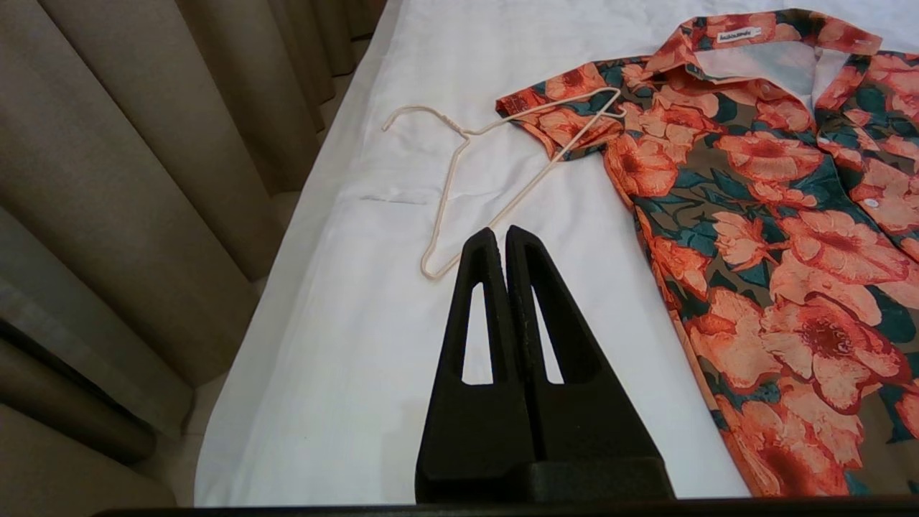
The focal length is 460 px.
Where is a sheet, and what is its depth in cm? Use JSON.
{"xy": [317, 417], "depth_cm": 30.9}
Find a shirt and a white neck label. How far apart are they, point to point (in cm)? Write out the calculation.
Shirt: pixel (757, 151), depth ≈ 51.4 cm
White neck label: pixel (744, 33), depth ≈ 68.0 cm
Gap in the image plane ≈ 23.5 cm
Depth gap = 68.0 - 51.4 = 16.6 cm
Straight-line distance = sqrt(gap in the image plane^2 + depth gap^2) = sqrt(23.5^2 + 16.6^2) = 28.8 cm
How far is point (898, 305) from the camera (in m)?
0.37
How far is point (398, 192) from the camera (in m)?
0.48
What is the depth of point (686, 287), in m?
0.39
